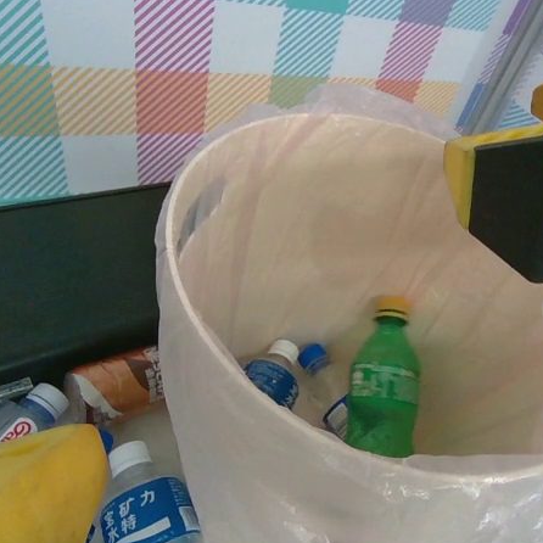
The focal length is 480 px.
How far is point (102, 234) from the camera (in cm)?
50.4
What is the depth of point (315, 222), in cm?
40.4
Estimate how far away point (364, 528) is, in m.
0.175
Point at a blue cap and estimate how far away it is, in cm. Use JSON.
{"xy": [312, 359], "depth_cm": 51.1}
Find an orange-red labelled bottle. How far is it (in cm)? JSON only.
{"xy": [115, 382], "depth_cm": 40.6}
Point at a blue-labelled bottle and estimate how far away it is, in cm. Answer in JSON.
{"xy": [270, 375], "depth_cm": 44.9}
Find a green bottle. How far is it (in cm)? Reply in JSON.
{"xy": [382, 390], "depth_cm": 40.0}
